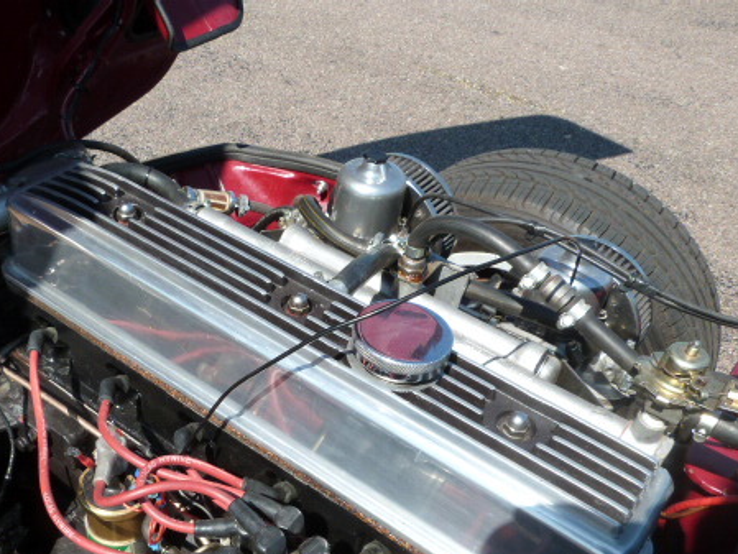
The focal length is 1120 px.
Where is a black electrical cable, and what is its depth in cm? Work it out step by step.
Pixel: (364, 318)
Endpoints: (196, 429), (564, 239)
Size in pixels = √((564 - 196)² + (429 - 239)²) = 414 px
Real size ≈ 28.3 cm
Depth = focal length · real size / size in pixels = 1120 · 28.3 / 414 = 76.6 cm
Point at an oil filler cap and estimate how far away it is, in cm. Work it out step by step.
Pixel: (403, 342)
Endpoints: (354, 334), (451, 350)
Size in pixels = √((451 - 354)² + (350 - 334)²) = 98 px
Real size ≈ 6.4 cm
Depth = focal length · real size / size in pixels = 1120 · 6.4 / 98 = 73.1 cm
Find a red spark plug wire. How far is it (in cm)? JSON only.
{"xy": [50, 493], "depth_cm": 77.0}
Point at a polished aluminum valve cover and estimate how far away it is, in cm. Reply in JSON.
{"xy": [345, 416], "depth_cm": 72.7}
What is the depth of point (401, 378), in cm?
72.7
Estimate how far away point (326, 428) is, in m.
0.734
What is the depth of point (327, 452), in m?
0.730
